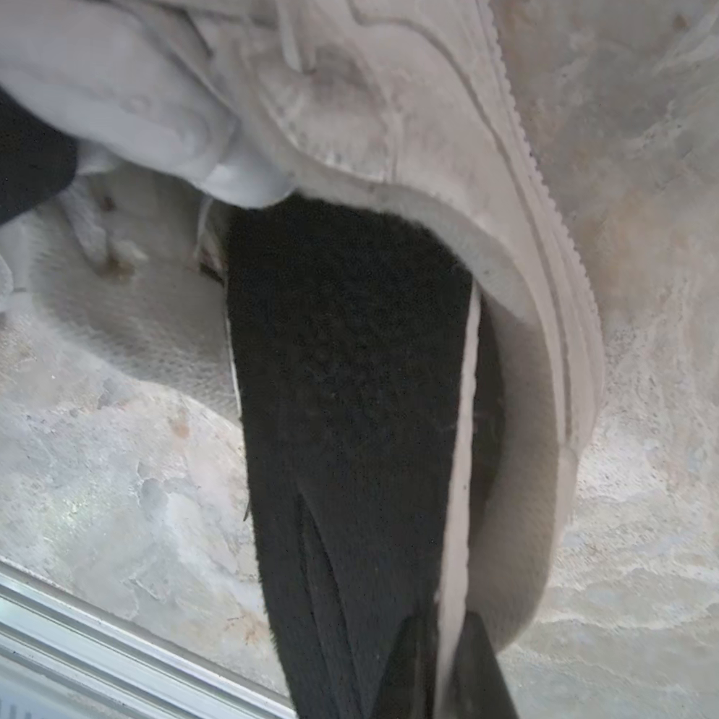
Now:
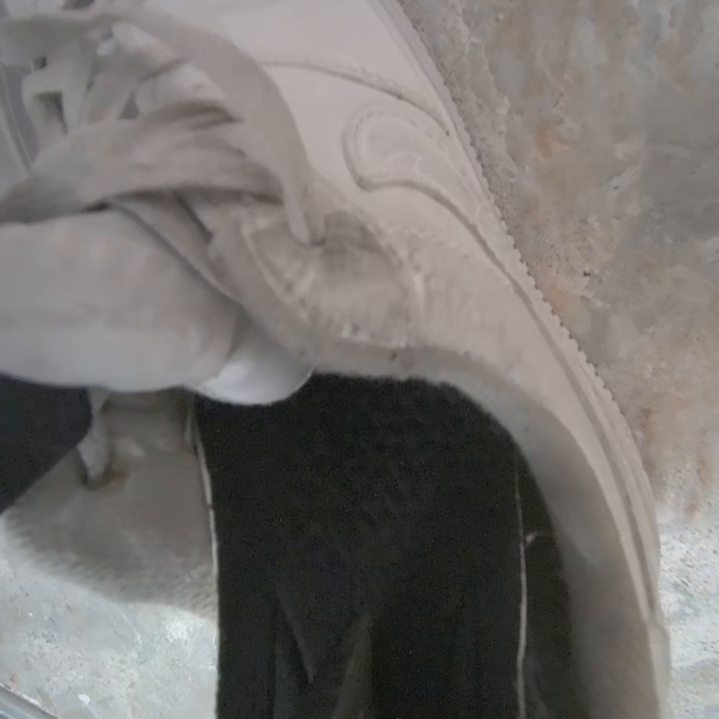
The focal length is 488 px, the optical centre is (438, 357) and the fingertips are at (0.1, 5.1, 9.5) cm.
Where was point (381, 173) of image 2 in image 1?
[378, 7]
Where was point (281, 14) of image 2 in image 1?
out of view
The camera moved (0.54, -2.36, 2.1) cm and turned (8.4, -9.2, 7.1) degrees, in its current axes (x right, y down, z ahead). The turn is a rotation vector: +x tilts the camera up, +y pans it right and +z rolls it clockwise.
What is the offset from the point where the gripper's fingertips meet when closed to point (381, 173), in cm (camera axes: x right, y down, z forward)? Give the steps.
Match in image 1: (378, 7)
Lens distortion: small, but non-square pixels can throw off triangulation
Depth by eye ≈ 9.3 cm
Right of the camera ≈ -1.1 cm
Down from the camera ≈ -3.3 cm
Offset = (right, down, depth) - fingertips = (-1.1, -3.3, 9.3) - (0.1, 5.1, 9.5) = (-1.2, -8.4, -0.2) cm
Would closing now pinch that exact spot? no
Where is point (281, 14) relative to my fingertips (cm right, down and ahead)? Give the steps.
Match in image 1: out of view, so can't triangulate
Depth by eye ≈ 10.4 cm
Right of the camera ≈ -3.3 cm
Down from the camera ≈ -6.9 cm
Offset = (right, down, depth) - fingertips = (-3.3, -6.9, 10.4) - (0.1, 5.1, 9.5) = (-3.4, -12.0, 0.9) cm
Would closing now pinch that exact spot? no
